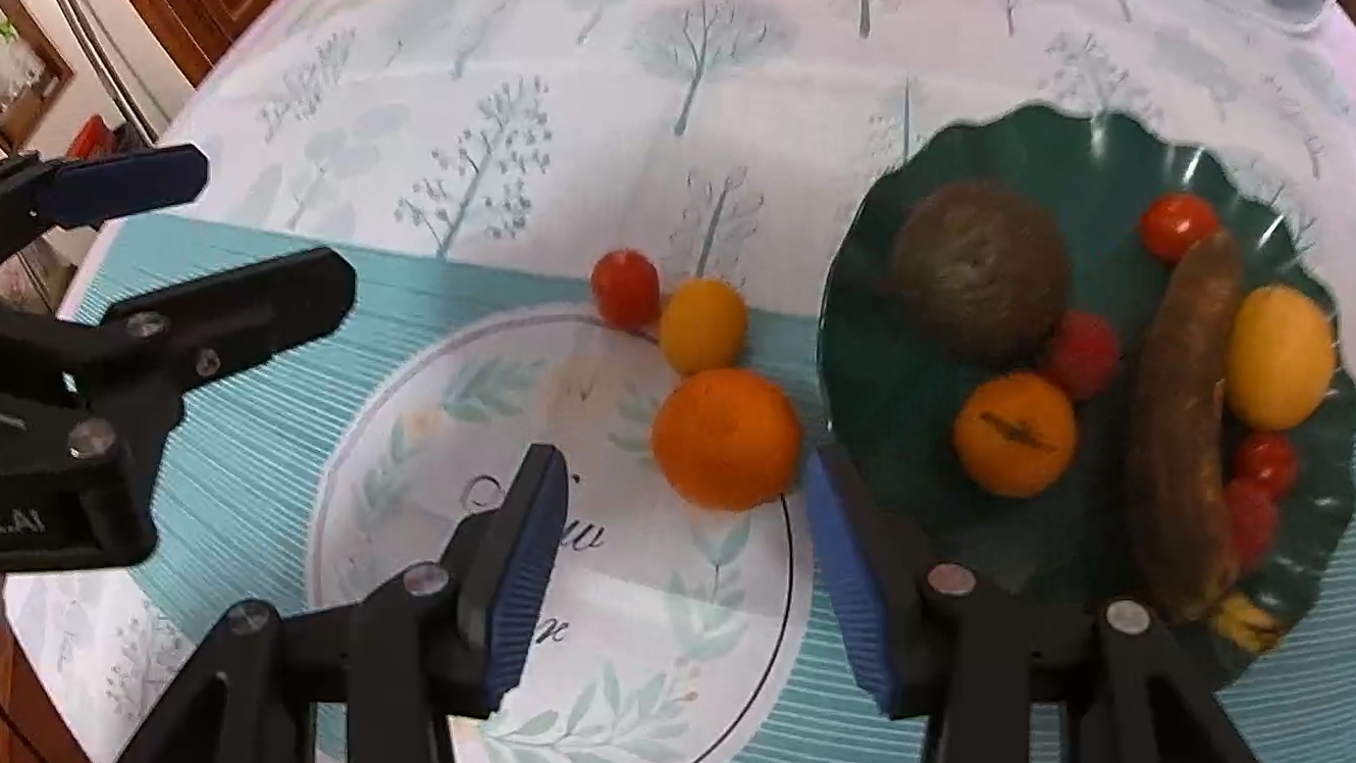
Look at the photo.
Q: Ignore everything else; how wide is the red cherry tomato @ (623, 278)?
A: A gripper closing on the red cherry tomato @ (623, 278) needs an opening of about 25 millimetres.
